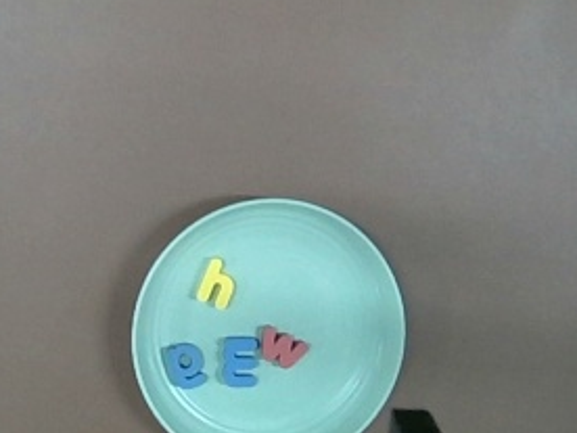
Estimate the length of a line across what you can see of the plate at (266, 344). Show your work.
Physical size ≈ 19.8 cm
Edges: (132, 335), (404, 335)
Size in pixels = 404 - 132 = 272 px
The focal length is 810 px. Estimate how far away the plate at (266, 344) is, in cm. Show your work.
Depth = focal length * physical size / size in pixels = 810 * 19.8 / 272 = 59.0 cm
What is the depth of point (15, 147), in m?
0.583
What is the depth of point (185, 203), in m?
0.598
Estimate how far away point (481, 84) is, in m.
0.620
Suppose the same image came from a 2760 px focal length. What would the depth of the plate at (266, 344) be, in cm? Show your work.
Depth = focal length * physical size / size in pixels = 2760 * 19.8 / 272 = 200.9 cm
